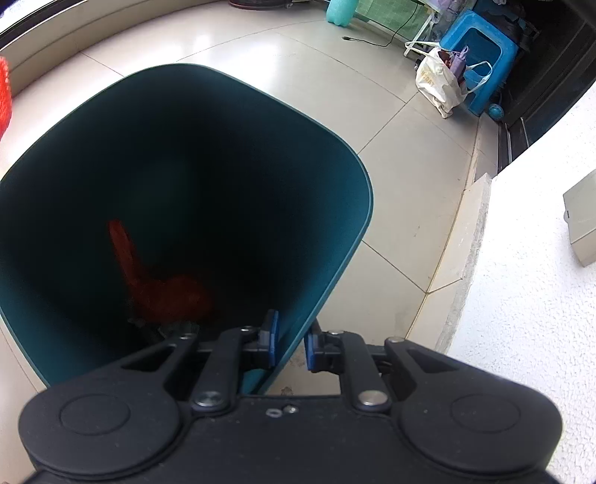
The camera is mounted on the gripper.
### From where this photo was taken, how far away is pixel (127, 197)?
21 centimeters

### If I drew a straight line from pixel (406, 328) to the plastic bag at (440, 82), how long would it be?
84 centimeters

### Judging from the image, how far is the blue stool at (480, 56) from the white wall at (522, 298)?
109 centimeters

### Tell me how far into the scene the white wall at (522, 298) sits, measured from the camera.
25 centimeters

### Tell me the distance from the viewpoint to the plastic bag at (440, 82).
71 centimeters

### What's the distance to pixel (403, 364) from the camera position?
7 centimeters

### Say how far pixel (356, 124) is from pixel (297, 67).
28 centimeters

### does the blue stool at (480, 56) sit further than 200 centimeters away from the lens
no

